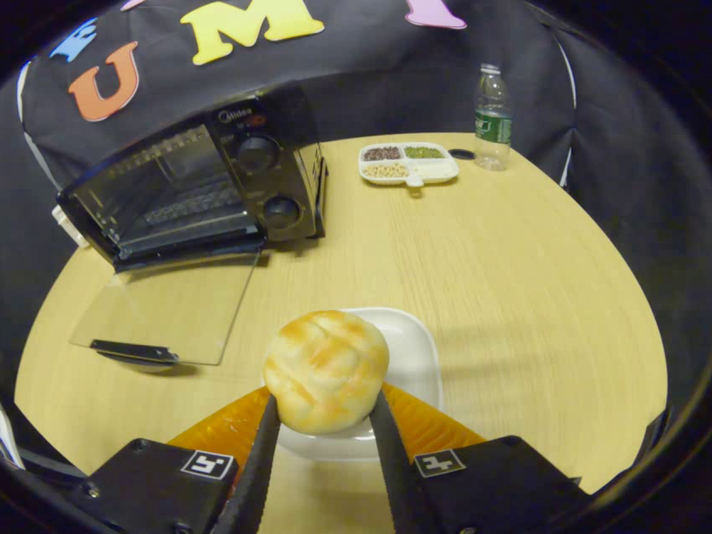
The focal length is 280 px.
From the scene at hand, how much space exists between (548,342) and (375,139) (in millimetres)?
528

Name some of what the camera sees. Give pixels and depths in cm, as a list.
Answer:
- bun (326,370): 11.2 cm
- white plate (416,353): 20.8 cm

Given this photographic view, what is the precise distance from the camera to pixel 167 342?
0.239 metres

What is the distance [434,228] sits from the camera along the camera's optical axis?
1.012ft

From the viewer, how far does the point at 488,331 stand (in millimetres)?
211

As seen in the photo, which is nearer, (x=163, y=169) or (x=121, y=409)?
(x=121, y=409)

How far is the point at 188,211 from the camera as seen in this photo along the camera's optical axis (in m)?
0.342

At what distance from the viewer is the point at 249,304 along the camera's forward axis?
26.7 centimetres

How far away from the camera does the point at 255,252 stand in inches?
11.41

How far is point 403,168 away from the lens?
1.283 feet

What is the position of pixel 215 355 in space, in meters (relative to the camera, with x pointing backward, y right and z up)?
(-0.226, -0.136, -0.098)

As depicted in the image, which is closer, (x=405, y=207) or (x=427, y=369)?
(x=427, y=369)

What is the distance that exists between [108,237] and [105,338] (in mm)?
178

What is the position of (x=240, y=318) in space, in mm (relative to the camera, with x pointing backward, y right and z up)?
(-255, -117, -59)

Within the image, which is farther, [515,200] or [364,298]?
[515,200]

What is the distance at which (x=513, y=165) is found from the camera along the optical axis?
15.62 inches

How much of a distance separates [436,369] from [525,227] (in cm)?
23.5

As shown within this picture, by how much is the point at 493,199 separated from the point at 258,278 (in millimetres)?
332
